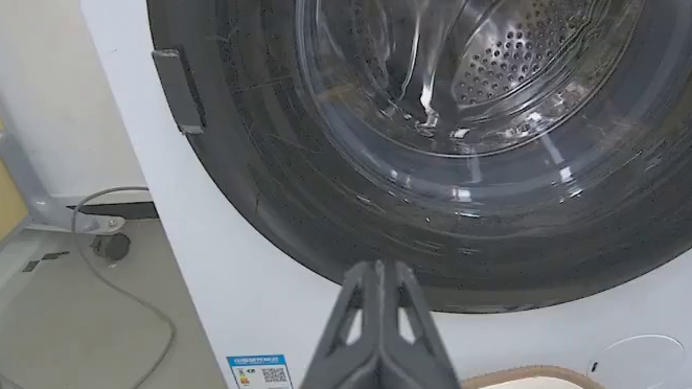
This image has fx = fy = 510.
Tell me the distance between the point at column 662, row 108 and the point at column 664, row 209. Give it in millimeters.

84 mm

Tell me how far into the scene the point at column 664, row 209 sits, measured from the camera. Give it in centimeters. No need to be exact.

41 cm

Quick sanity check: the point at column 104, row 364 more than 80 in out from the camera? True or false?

False

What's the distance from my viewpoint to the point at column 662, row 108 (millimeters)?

405 mm

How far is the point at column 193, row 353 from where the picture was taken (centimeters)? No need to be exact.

81 cm

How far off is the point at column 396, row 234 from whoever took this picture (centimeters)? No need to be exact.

46 cm

